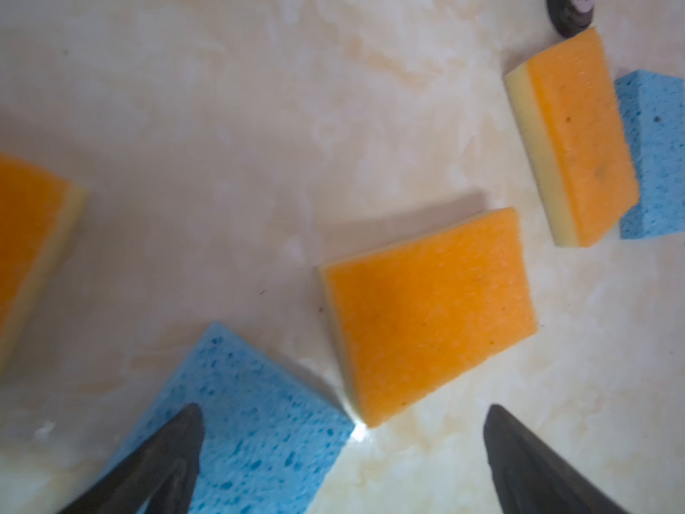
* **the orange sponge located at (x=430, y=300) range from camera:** 14.0 cm
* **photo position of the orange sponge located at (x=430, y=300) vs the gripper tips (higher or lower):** higher
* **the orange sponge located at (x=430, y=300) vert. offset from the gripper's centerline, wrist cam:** up by 0.7 cm
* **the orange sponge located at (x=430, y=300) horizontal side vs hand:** right
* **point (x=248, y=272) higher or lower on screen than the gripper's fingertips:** higher
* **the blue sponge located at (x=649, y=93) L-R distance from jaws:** right by 24.4 cm
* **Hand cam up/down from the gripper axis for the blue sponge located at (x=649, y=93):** up
